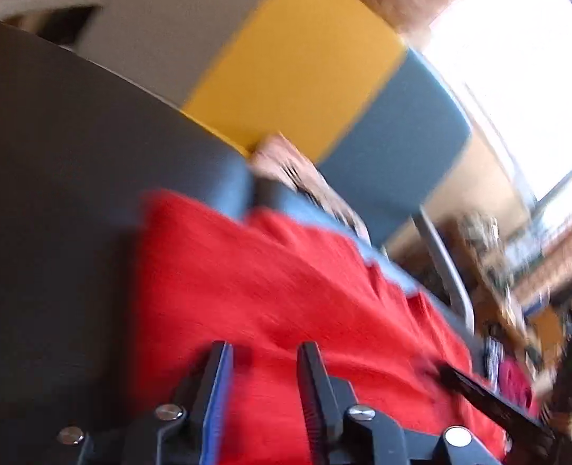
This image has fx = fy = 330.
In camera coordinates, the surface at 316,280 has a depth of 0.203 meters.
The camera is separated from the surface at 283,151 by 0.816 meters.
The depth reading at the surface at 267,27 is 0.716 meters.
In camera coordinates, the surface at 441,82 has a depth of 0.869 meters.
